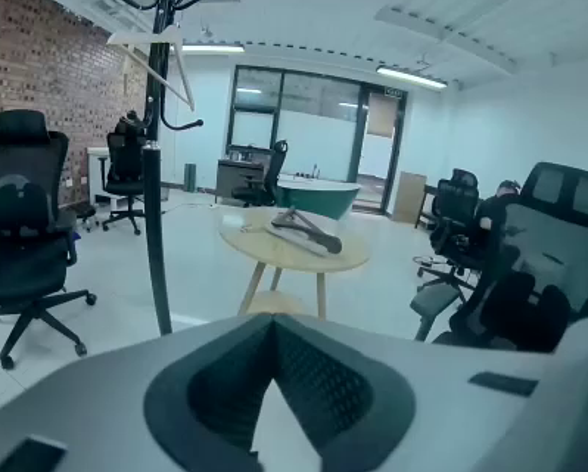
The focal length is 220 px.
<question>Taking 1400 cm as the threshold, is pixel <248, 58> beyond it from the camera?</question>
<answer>No.</answer>
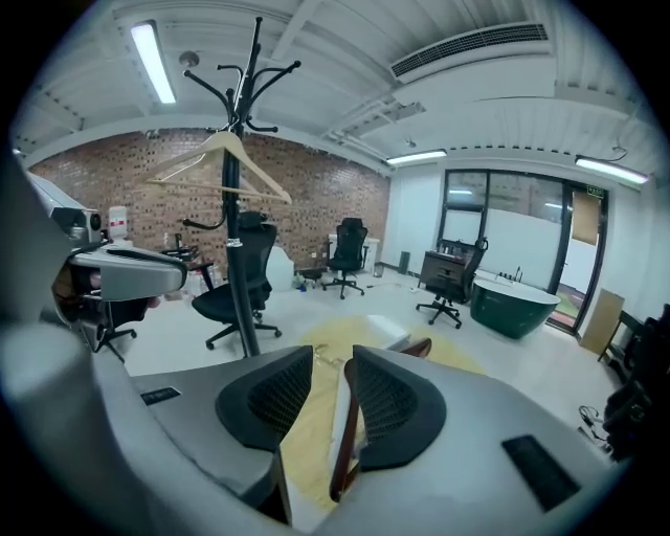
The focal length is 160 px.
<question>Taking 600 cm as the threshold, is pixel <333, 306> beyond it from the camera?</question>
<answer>No.</answer>
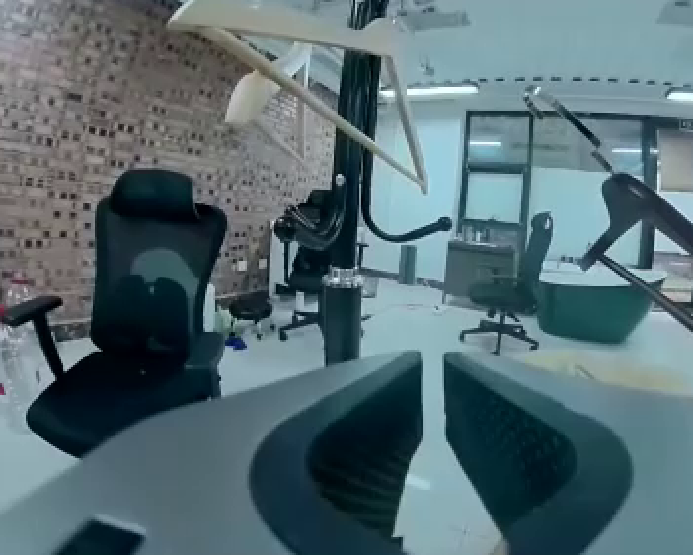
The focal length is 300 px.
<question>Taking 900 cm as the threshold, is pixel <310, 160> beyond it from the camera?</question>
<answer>No.</answer>
